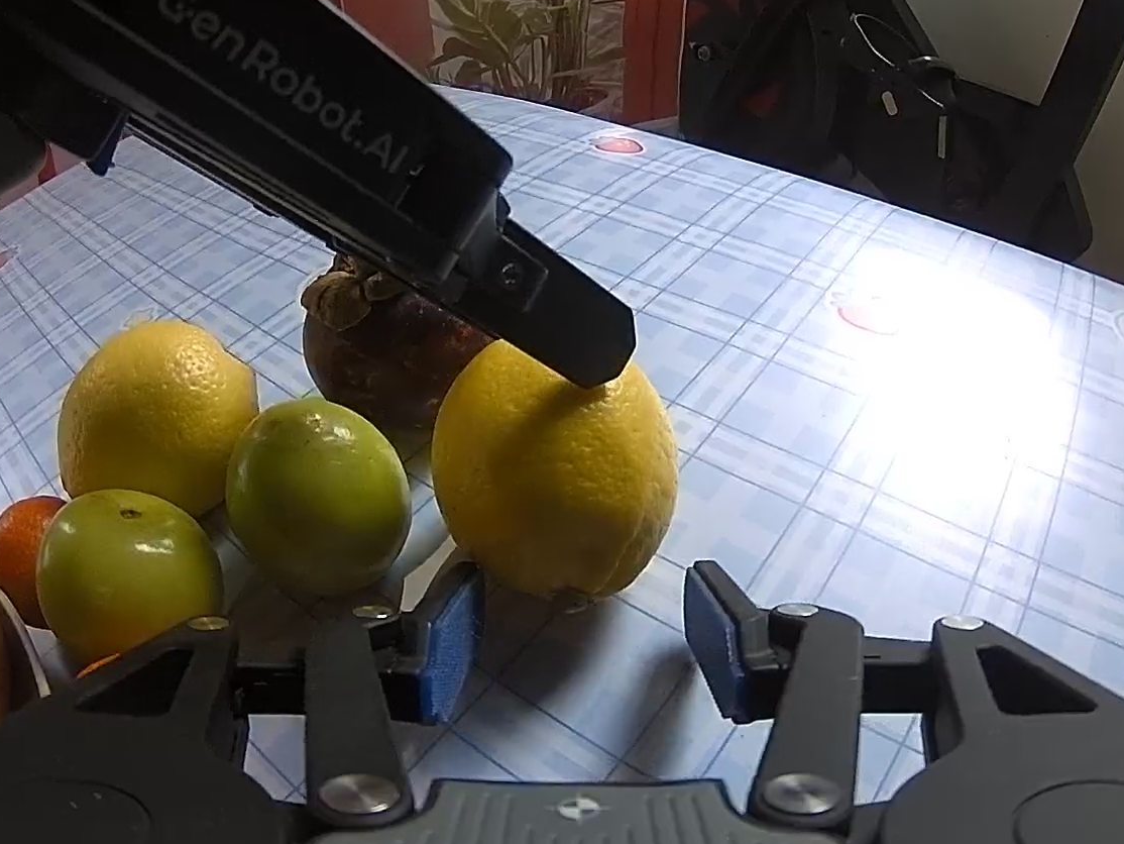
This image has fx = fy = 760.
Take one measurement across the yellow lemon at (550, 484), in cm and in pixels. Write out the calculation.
Physical span ≈ 4.0 cm
Opposite edges: (532, 593), (569, 382)
Span in the image = sqrt((569 - 532)^2 + (593 - 382)^2) = 214 px
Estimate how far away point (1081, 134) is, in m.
0.649
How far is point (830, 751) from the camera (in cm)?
6.3
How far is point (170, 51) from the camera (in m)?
0.061
